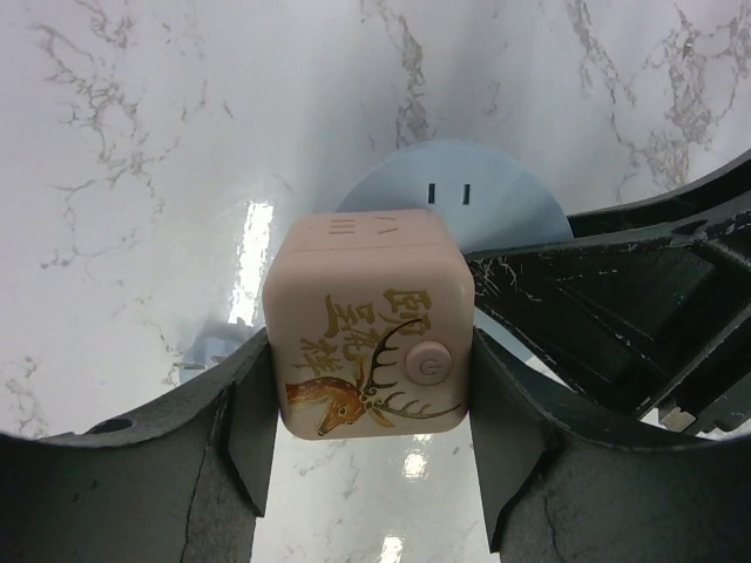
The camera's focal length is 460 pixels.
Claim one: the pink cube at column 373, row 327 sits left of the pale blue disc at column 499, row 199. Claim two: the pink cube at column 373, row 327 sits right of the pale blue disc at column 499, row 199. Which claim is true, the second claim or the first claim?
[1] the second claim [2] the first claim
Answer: 2
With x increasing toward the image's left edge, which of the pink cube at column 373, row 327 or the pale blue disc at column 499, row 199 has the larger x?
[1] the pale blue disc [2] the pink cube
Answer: 2
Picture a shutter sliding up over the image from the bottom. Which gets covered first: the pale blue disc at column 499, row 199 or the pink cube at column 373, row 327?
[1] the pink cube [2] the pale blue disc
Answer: 1
